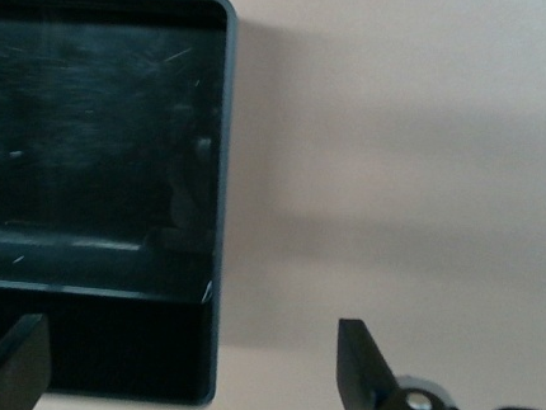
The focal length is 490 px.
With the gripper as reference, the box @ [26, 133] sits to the left.
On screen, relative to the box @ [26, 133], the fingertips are lower.
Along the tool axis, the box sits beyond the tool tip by 7.8 inches.
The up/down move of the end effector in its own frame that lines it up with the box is 2.0 inches up.
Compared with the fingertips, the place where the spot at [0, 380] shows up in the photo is lower.
